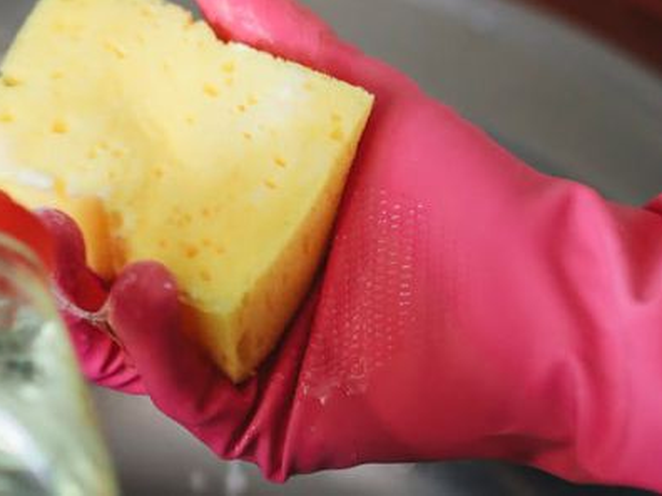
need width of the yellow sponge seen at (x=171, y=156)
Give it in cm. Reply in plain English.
The yellow sponge seen at (x=171, y=156) measures 7.9 cm across.

